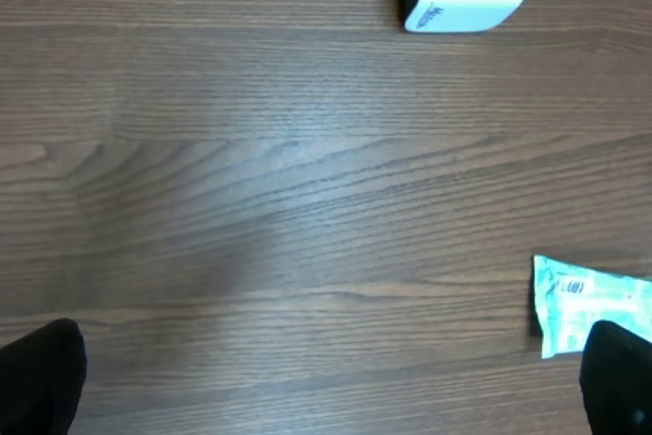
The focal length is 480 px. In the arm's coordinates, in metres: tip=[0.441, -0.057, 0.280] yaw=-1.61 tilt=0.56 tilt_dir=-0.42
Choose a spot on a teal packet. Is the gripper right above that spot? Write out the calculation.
Teal packet: pixel (582, 295)
Spot straight below the gripper: (241, 242)
Error right in the image ≈ 0.290 m
Error up in the image ≈ -0.047 m
Image right, in the arm's axes = (cos(yaw), sin(yaw)) = (cos(-1.61), sin(-1.61)) = (-0.039, -0.999)
Image up, in the arm's axes = (-sin(yaw), cos(yaw)) = (0.999, -0.039)
Move = error right * image right + error up * image up = 0.290 * (-0.039, -0.999) + (-0.047) * (0.999, -0.039) = (-0.058, -0.288) m
Goal = tip + move = (0.441, -0.057) + (-0.058, -0.288) = (0.383, -0.345) m
Length of the move = sqrt((-0.058)^2 + (-0.288)^2) = 0.294 m
Lined up (within 0.02 m)? 0.294 >= 0.02, so no
